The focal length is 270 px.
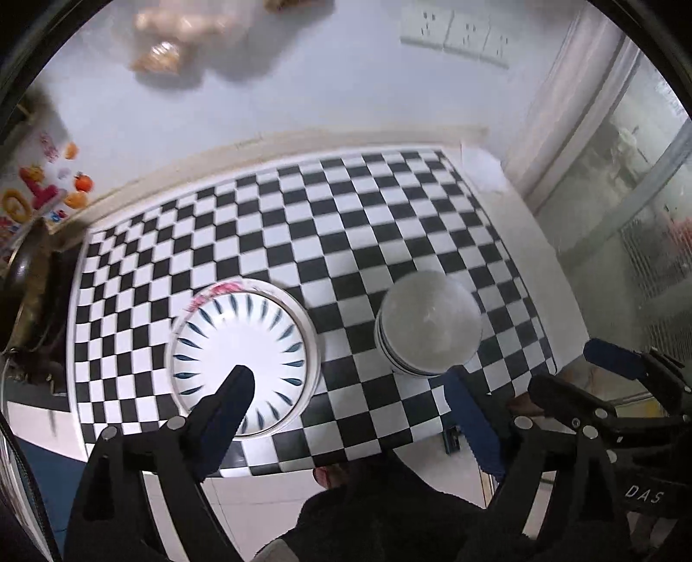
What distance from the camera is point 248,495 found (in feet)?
2.736

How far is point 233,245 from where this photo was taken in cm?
39.8

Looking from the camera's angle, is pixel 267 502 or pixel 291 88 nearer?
pixel 291 88

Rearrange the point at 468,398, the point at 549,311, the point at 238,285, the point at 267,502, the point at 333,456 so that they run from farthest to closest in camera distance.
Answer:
the point at 267,502 > the point at 549,311 > the point at 238,285 > the point at 333,456 > the point at 468,398

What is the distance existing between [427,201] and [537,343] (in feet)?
1.059

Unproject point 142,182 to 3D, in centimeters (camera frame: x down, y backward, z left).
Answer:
(-24.0, -41.2, 44.7)

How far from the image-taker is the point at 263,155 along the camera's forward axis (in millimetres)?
476

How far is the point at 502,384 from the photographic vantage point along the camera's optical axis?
1.078 feet

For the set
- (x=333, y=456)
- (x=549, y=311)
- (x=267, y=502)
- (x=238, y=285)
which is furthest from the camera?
(x=267, y=502)

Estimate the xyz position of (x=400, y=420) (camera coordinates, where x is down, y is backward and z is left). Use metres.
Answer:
(0.164, -0.308, -0.068)

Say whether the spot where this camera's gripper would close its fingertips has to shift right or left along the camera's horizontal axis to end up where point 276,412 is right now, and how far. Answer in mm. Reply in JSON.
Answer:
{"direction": "left", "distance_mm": 81}

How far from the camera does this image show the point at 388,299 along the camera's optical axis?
10.56 inches

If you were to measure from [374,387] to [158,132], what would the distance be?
580 mm

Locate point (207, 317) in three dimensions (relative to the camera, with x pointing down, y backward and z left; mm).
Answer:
(33, -314, 184)

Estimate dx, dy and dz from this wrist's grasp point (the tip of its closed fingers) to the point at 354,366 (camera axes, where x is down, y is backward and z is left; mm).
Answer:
(61, -204, -9)

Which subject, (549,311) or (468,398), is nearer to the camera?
(468,398)

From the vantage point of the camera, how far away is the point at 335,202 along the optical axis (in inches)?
17.34

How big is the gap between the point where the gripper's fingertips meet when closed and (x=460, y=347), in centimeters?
17.9

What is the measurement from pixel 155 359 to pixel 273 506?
95.8cm

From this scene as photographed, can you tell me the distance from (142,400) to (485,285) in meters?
0.572

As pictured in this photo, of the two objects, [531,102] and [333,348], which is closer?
[333,348]

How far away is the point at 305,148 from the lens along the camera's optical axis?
488mm

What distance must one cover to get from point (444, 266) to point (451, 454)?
99.8 cm

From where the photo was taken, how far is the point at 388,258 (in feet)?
1.315

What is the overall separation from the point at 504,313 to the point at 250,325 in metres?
0.383

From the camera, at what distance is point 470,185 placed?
1.589ft

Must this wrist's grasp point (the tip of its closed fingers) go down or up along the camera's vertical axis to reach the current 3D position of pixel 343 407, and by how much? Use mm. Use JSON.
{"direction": "down", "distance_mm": 110}
